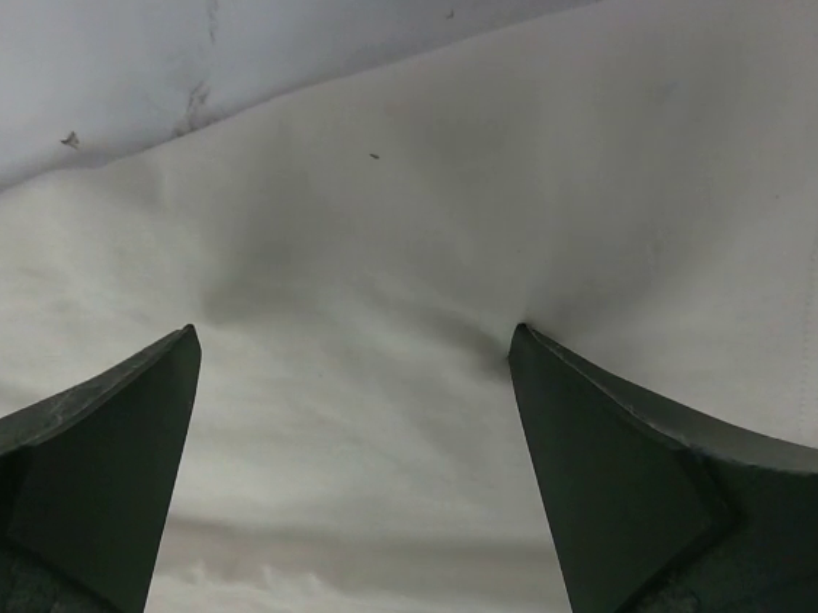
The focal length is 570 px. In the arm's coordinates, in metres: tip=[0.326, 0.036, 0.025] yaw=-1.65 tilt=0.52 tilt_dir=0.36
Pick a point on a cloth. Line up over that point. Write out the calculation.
Cloth: at (600, 173)
Going straight down, the gripper lands at: (365, 319)
Offset right in the picture ≈ 0.057 m
Offset up in the picture ≈ 0.046 m
Picture right, in the arm's axes = (cos(yaw), sin(yaw)) = (cos(-1.65), sin(-1.65)) = (-0.079, -0.997)
Picture up, in the arm's axes = (-sin(yaw), cos(yaw)) = (0.997, -0.079)
Move = offset right · picture right + offset up · picture up = 0.057 · (-0.079, -0.997) + 0.046 · (0.997, -0.079) = (0.041, -0.060) m
Target = tip + move = (0.326, 0.036) + (0.041, -0.060) = (0.367, -0.024) m
Distance to move = √(0.041² + (-0.060)²) = 0.073 m
Lined up to begin with (within 0.02 m)? 0.073 ≥ 0.02, so no
